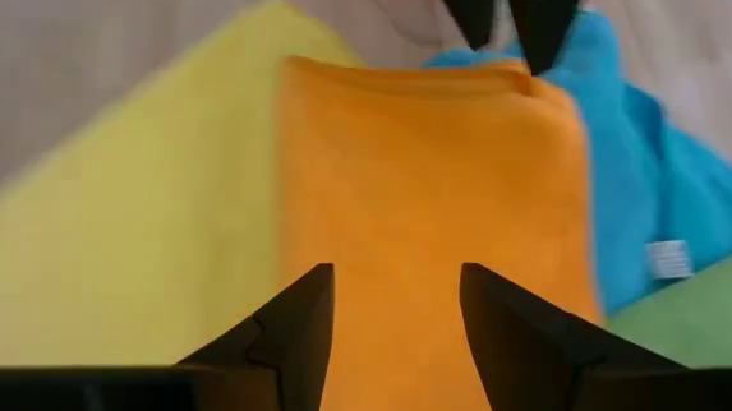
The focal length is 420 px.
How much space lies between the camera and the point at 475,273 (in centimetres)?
9.9

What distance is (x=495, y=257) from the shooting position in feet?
0.704

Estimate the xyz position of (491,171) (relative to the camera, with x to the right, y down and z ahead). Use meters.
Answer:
(0.064, -0.017, 0.213)

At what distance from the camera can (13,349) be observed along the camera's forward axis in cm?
18.1

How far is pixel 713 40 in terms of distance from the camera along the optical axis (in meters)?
0.340

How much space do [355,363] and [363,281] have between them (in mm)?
37

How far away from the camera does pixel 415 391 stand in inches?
7.46

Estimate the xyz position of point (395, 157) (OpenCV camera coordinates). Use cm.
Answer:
(1.5, -2.5, 21.8)

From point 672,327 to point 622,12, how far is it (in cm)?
26.3

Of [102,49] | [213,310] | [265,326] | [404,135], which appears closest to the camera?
[265,326]

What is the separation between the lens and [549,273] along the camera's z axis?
212 mm

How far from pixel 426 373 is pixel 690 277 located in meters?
0.159

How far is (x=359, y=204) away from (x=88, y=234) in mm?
136

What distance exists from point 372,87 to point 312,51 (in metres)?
0.045

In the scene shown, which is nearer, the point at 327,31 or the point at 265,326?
the point at 265,326

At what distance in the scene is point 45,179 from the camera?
0.704 feet

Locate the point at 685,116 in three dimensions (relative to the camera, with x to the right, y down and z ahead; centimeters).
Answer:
(23.2, -6.4, 29.9)

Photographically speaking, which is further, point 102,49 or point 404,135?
point 102,49

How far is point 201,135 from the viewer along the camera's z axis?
0.755 ft

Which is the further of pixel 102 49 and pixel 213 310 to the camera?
pixel 102 49

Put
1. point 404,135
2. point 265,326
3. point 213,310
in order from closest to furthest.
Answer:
point 265,326 < point 213,310 < point 404,135

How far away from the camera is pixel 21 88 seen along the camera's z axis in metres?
0.240

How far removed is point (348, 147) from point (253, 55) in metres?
0.085
